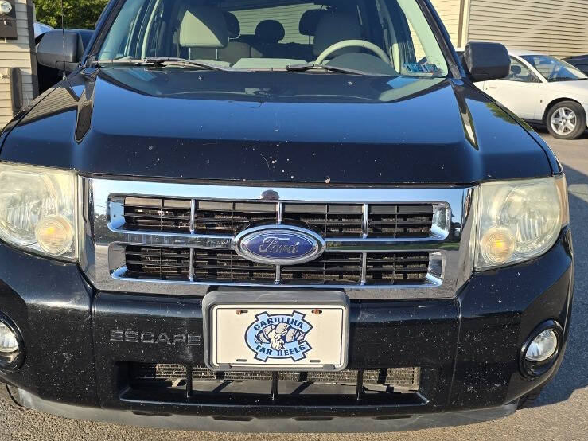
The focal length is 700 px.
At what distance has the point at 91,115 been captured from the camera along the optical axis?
7.42 ft

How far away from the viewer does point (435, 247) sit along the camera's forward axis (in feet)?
6.71

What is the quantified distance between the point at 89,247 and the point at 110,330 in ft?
0.81

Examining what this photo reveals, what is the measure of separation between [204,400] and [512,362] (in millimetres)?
921

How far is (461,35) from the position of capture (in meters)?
21.2

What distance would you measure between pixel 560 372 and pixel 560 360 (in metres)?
1.02

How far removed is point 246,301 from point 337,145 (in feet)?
1.72

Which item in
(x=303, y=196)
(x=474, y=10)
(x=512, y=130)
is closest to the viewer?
(x=303, y=196)

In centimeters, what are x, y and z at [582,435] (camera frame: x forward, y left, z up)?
(270, -109, -82)

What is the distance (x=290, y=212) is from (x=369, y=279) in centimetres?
30

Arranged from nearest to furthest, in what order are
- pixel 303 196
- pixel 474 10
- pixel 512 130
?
pixel 303 196, pixel 512 130, pixel 474 10

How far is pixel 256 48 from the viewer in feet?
10.7

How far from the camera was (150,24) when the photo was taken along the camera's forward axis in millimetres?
3375

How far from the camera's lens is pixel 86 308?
1962 mm

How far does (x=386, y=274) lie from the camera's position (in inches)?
80.7

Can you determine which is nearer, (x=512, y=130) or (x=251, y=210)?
(x=251, y=210)

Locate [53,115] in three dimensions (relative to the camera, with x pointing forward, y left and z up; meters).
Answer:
(2.36, 0.81, 0.36)

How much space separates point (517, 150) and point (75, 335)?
1.46 meters

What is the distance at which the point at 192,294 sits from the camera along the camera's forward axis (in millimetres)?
1981

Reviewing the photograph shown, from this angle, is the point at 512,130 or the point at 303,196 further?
the point at 512,130

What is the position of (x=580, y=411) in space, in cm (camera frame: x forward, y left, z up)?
(288, -116, -78)

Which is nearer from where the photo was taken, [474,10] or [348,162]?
[348,162]

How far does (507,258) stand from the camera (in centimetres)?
216
